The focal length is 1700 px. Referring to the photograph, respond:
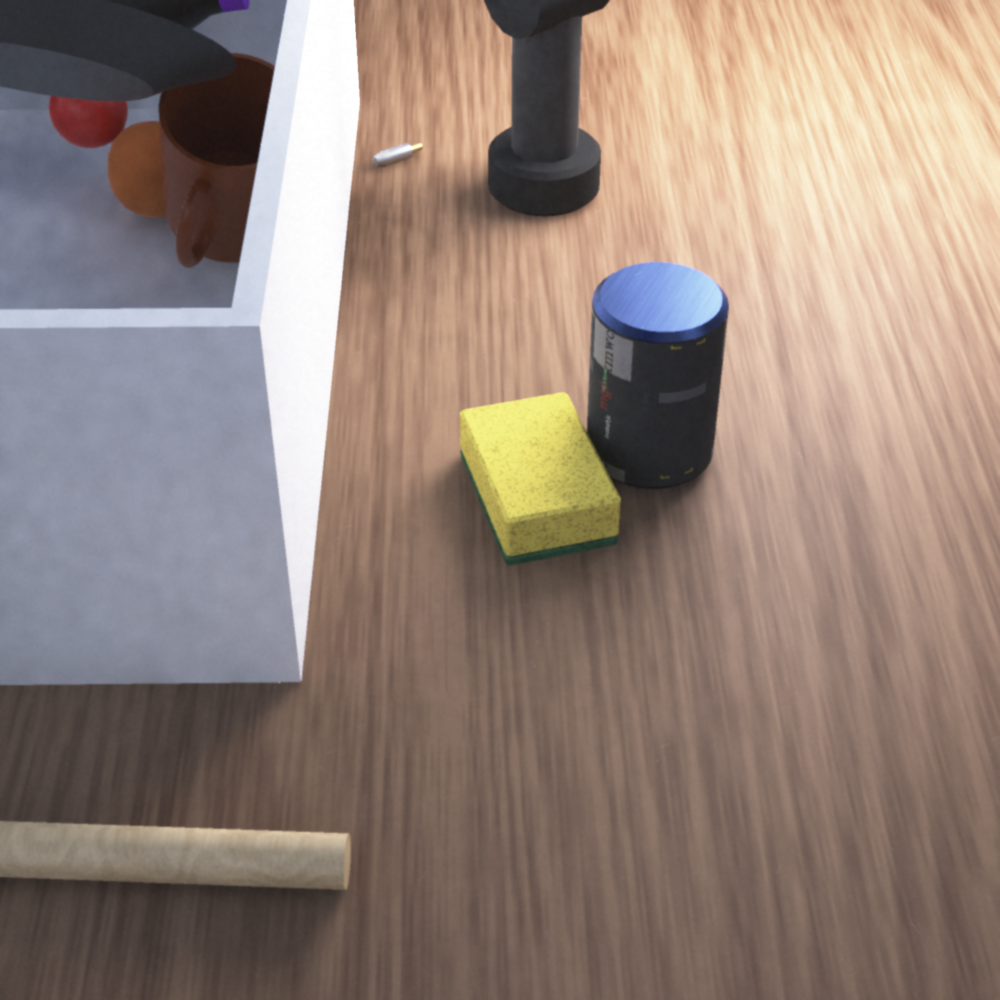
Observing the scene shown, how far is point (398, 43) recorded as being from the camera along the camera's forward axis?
54.38 inches

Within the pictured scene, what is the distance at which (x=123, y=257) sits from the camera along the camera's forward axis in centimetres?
114.2

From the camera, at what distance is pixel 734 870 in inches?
30.40

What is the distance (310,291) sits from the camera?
92.4cm

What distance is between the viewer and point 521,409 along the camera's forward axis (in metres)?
0.969

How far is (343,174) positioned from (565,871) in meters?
0.561

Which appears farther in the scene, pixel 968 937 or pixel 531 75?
pixel 531 75

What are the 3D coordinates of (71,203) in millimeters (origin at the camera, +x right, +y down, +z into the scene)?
(-300, -208, 1193)

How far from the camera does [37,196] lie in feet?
3.937

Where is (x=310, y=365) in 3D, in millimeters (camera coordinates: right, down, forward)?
(-102, -73, 920)

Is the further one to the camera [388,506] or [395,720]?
[388,506]

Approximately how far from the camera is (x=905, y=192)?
3.967ft

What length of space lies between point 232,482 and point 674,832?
0.851 ft

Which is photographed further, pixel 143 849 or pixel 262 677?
pixel 262 677

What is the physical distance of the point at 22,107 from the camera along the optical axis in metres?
1.292

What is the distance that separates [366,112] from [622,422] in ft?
1.538

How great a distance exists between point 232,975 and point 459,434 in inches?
14.88
